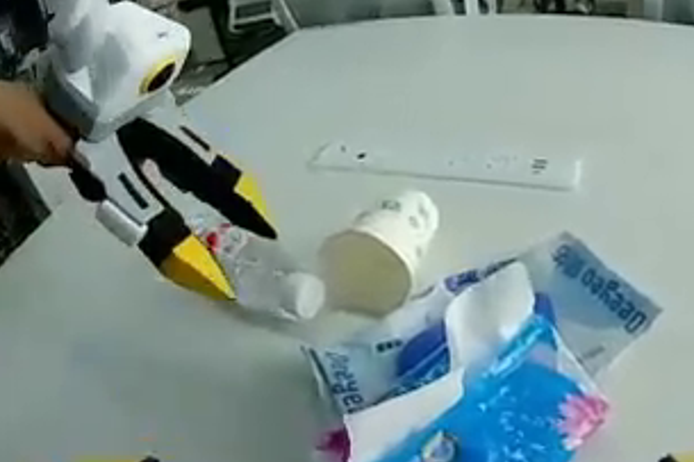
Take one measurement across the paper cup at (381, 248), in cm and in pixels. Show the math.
Physical size: about 6.8 cm
Opposite edges: (361, 214), (409, 294)
Apparent size = sqrt((409 - 361)^2 + (294 - 214)^2) = 93 px
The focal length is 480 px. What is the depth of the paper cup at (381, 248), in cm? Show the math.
Distance from the camera = focal length * physical size / apparent size = 480 * 6.8 / 93 = 35.1 cm
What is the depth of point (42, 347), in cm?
40.9
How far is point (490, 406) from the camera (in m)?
0.226
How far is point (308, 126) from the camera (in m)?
0.658
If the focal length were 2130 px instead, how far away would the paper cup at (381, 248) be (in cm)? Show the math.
Distance from the camera = focal length * physical size / apparent size = 2130 * 6.8 / 93 = 155.7 cm
